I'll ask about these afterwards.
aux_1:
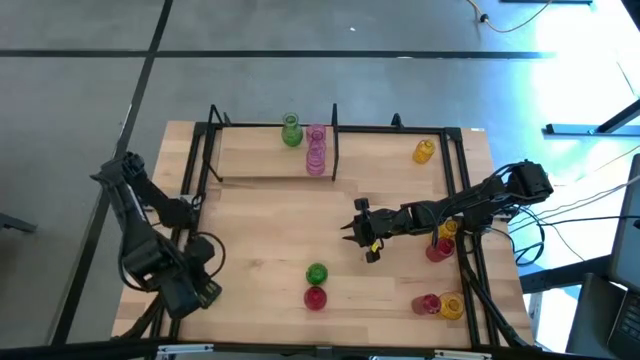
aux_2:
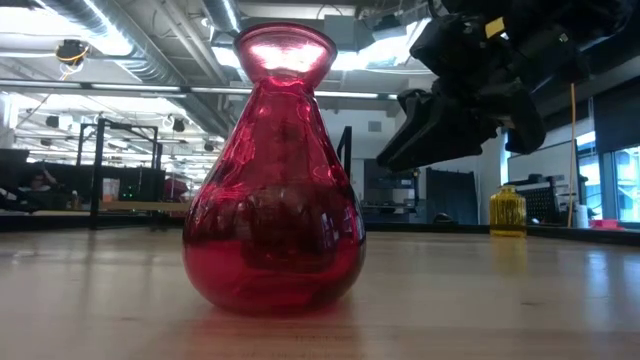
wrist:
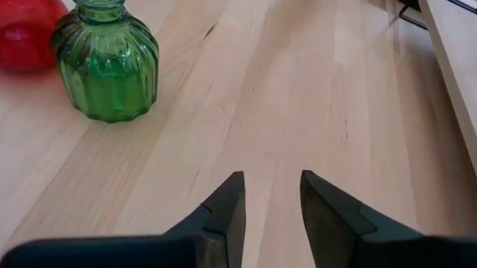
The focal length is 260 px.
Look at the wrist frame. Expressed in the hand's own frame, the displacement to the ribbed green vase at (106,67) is 0.095 meters to the left, 0.044 meters up and 0.066 meters forward.
